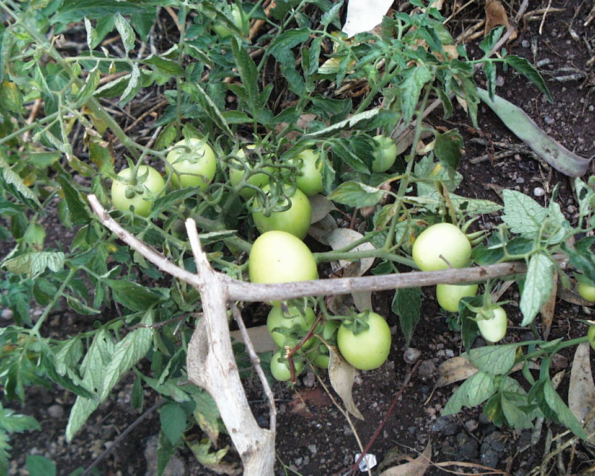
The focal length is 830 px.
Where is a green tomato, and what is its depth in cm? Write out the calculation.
Location: (281, 259)
Edges: (250, 255), (315, 263)
Apparent span = √((315 − 250)² + (263 − 255)²) = 65 px
Physical span ≈ 5.5 cm
Distance from the camera = focal length × physical span / apparent span = 830 × 5.5 / 65 = 70.2 cm
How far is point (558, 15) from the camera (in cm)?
92.8
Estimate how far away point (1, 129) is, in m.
0.746
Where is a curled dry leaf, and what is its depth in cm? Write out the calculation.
Location: (343, 380)
Edges: (331, 346), (359, 419)
Apparent span = √((359 − 331)² + (419 − 346)²) = 78 px
Physical span ≈ 7.0 cm
Distance from the camera = focal length × physical span / apparent span = 830 × 7.0 / 78 = 74.5 cm
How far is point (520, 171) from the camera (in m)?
0.901
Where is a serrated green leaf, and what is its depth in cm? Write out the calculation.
Location: (126, 356)
Edges: (98, 397), (152, 313)
Apparent span = √((152 − 98)² + (397 − 313)²) = 100 px
Physical span ≈ 8.4 cm
Distance from the camera = focal length × physical span / apparent span = 830 × 8.4 / 100 = 69.7 cm
